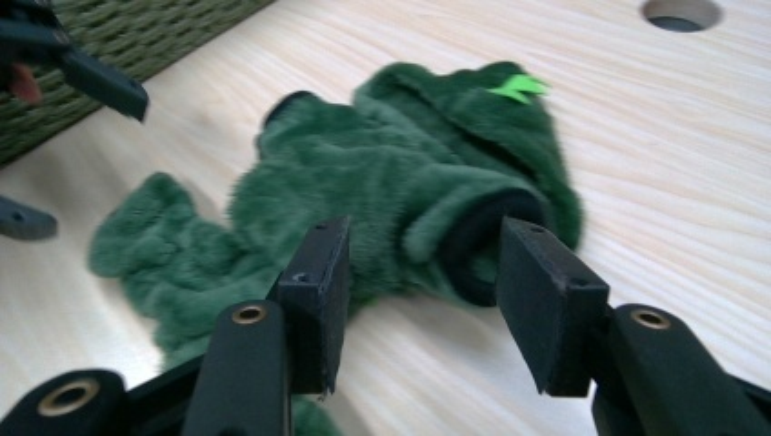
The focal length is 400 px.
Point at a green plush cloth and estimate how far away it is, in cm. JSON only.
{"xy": [364, 151], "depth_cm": 17.1}
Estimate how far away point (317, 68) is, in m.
0.301
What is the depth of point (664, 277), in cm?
17.7
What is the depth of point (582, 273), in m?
0.072
